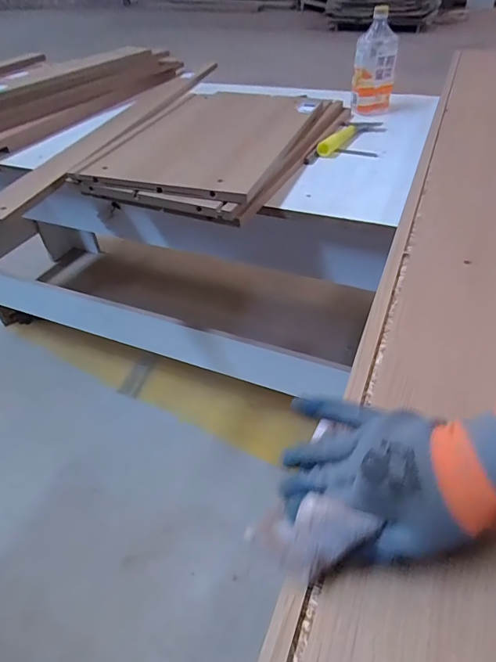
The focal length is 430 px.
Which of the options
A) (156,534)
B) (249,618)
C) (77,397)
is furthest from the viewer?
(77,397)

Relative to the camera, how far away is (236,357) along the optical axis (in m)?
1.163

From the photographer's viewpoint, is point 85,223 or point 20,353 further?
point 20,353

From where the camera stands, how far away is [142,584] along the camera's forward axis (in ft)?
3.231

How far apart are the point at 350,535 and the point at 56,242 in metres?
2.032

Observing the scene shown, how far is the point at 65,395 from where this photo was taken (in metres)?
1.438

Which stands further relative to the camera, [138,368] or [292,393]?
[138,368]

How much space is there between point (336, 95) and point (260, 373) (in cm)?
74.8

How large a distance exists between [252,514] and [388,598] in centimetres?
80.4

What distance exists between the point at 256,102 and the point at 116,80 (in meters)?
0.494

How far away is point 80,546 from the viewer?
106.1cm

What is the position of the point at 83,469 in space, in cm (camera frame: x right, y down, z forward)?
(-46.9, 39.3, 123.6)

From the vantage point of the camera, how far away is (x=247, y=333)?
1.734 meters

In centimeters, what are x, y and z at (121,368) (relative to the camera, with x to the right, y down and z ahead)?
(-44.0, 13.0, 151.3)

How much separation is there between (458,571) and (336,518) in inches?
4.30

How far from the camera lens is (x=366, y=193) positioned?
78.3cm

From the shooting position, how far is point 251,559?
0.998 m

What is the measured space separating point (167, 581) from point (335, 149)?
40.15 inches

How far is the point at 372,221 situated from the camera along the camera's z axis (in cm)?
70.5

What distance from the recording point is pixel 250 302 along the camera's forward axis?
1697 millimetres

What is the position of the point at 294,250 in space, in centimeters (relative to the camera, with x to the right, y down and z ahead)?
(9.1, -15.6, 84.4)

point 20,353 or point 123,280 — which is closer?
point 20,353

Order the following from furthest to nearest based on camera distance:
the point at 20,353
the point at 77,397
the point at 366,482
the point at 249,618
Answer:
the point at 20,353
the point at 77,397
the point at 249,618
the point at 366,482
